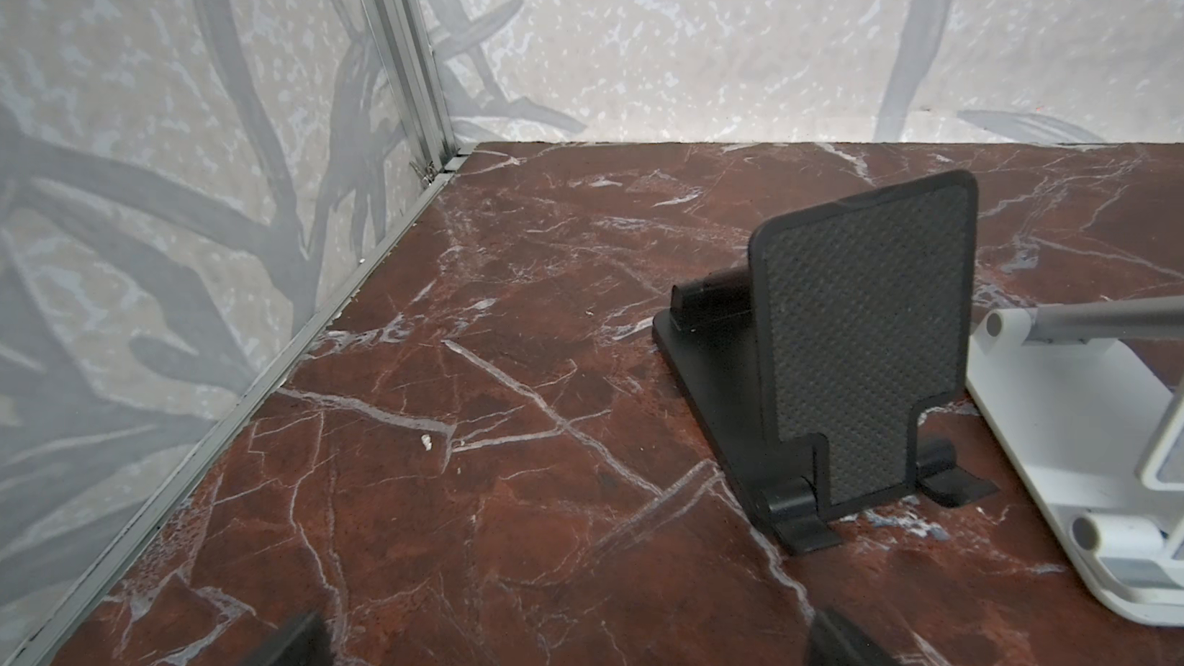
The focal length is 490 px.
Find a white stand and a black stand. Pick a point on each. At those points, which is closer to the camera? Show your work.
White stand: pixel (1082, 449), depth ~ 17.0 cm
Black stand: pixel (812, 344), depth ~ 14.0 cm
Comparison: 14.0 < 17.0
Closer to the camera: black stand
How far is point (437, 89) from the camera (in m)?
0.442
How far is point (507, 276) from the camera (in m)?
0.297
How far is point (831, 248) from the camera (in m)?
0.133
